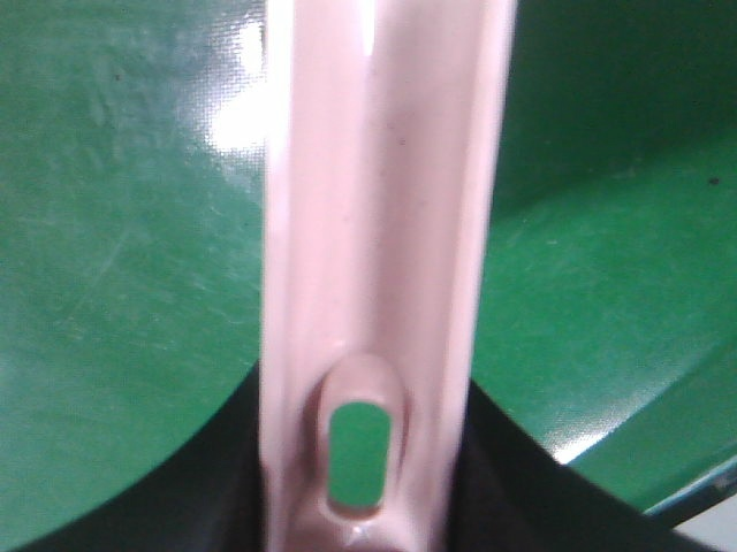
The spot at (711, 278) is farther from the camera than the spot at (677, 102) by 25 millimetres.
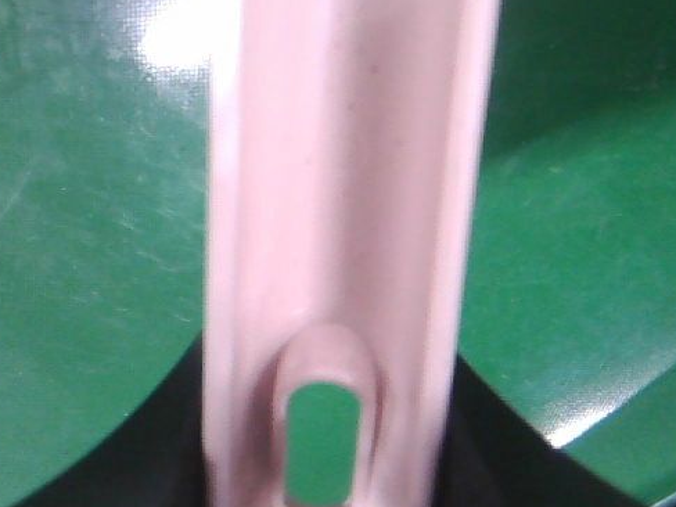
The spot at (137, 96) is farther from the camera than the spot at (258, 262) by 67 millimetres.
